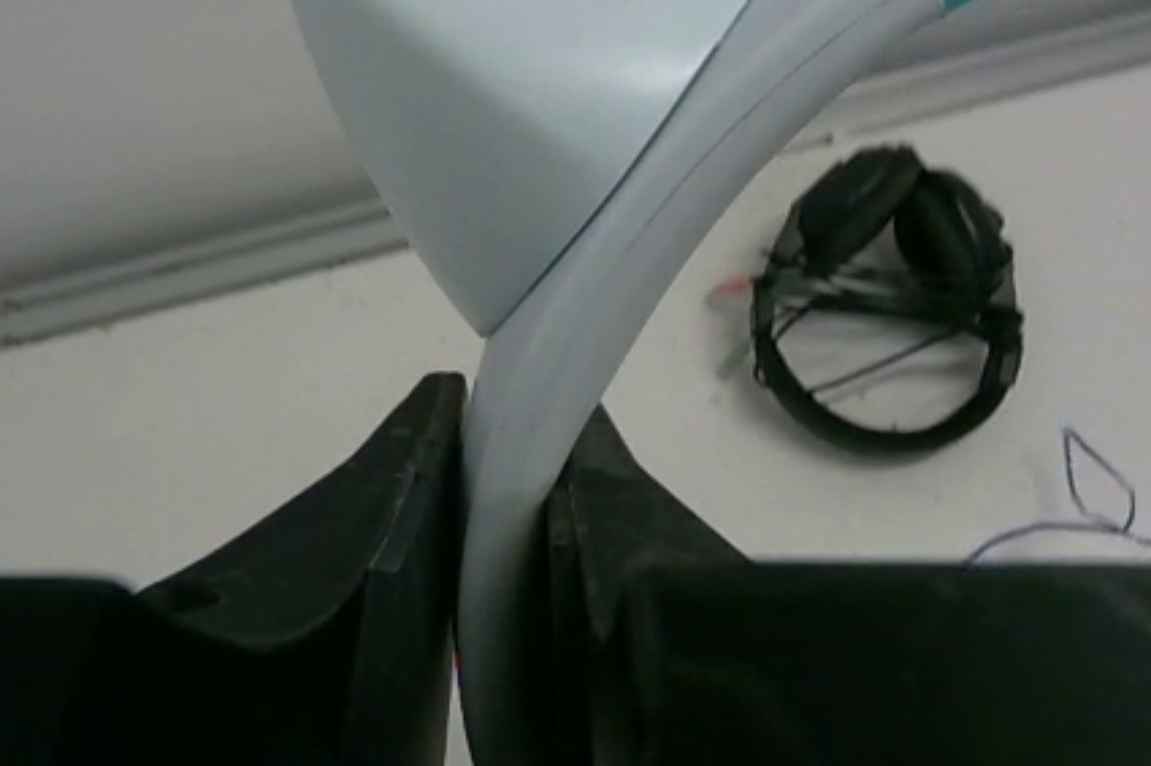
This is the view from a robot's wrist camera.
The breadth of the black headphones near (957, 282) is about 15.3 cm.
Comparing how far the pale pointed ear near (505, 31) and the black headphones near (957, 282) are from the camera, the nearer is the pale pointed ear.
